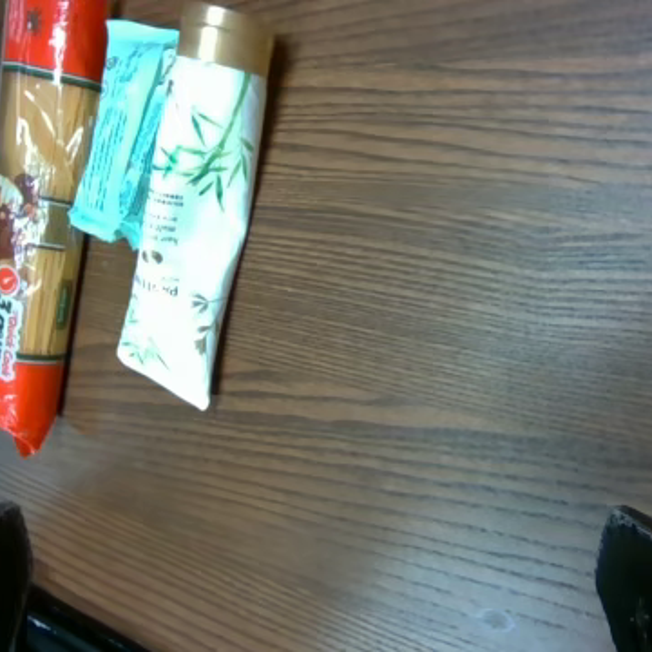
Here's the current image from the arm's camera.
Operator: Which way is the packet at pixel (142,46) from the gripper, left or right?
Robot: Left.
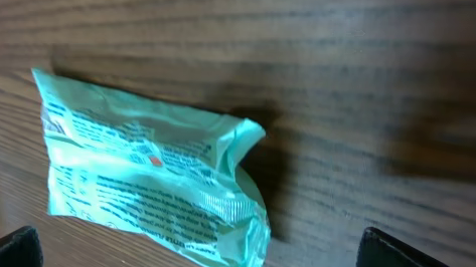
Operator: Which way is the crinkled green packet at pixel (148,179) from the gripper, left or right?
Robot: Left.
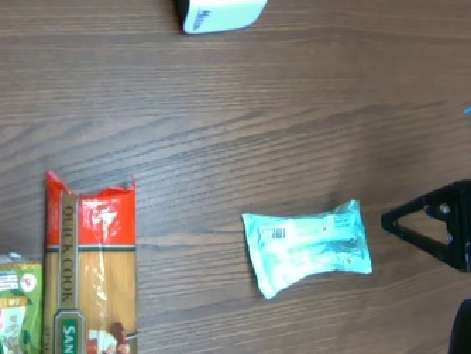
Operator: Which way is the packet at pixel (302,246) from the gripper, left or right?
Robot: Right.
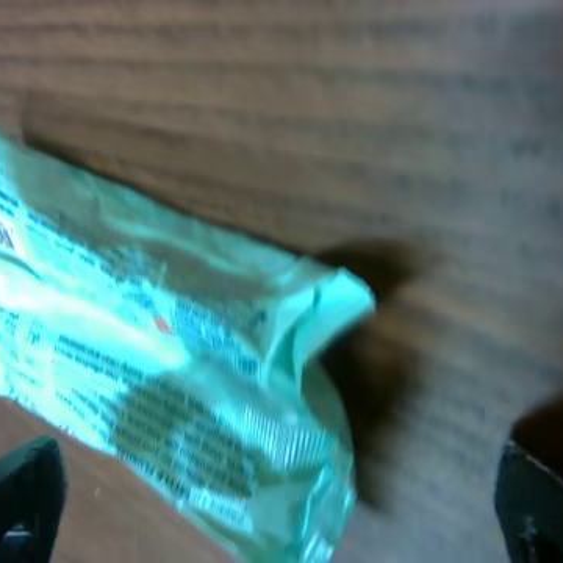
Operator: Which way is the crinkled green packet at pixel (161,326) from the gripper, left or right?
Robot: Left.
